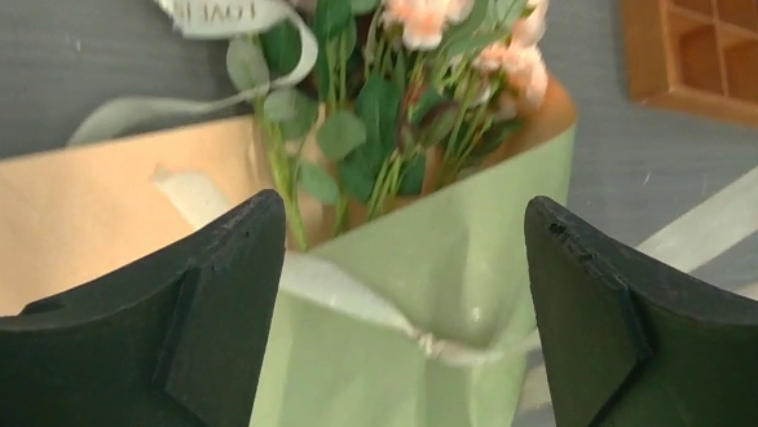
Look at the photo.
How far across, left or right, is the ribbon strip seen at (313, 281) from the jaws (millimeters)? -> left by 54 mm
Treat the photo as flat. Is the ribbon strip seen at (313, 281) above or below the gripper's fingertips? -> below
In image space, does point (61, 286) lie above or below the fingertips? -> below
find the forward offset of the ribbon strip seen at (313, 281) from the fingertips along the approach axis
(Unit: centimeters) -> 6.1 cm
